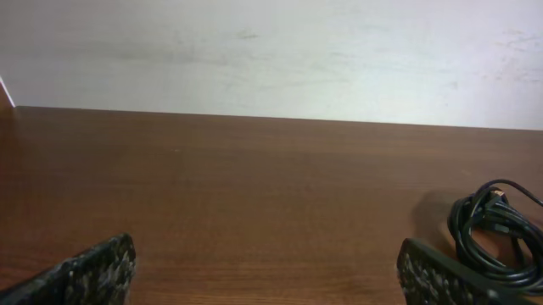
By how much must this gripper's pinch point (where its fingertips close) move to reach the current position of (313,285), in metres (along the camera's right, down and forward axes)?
(0.042, 0.099, 0.178)

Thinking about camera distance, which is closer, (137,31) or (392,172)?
(392,172)

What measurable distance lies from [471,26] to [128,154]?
0.685m

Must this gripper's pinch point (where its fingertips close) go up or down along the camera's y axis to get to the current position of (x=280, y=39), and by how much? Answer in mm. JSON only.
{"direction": "up", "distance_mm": 260}

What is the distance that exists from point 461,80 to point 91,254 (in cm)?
70.9

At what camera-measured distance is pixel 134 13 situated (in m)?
0.522

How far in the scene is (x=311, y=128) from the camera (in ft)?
1.942

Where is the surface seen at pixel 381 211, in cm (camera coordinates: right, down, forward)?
(14.8, 7.9, 37.3)

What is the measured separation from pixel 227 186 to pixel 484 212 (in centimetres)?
32.6

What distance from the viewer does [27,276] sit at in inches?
10.47

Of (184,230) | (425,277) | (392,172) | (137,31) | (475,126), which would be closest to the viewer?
(425,277)

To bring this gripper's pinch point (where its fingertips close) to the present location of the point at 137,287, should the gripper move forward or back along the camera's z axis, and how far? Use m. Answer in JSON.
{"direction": "forward", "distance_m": 0.166}

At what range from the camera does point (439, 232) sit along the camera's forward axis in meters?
0.344

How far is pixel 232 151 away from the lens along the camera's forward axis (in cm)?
49.4

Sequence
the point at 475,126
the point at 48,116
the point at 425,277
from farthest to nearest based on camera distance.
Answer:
the point at 475,126
the point at 48,116
the point at 425,277

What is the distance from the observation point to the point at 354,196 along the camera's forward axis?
1.311ft

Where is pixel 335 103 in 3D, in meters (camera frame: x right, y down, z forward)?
(0.141, -0.110, 0.613)

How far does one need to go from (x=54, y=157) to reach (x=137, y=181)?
172mm

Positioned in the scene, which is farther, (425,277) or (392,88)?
(392,88)

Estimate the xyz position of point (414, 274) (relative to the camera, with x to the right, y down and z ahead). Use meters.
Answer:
(0.045, 0.039, 0.087)

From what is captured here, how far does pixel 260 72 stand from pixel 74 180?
38.3 cm

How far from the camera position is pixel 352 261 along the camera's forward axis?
0.301m

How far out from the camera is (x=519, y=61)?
1.857ft

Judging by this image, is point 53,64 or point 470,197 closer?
point 470,197

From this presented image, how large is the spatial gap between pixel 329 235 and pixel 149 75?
0.491 metres

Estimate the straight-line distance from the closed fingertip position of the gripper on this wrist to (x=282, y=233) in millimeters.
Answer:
245

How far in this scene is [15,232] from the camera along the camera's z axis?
311 millimetres
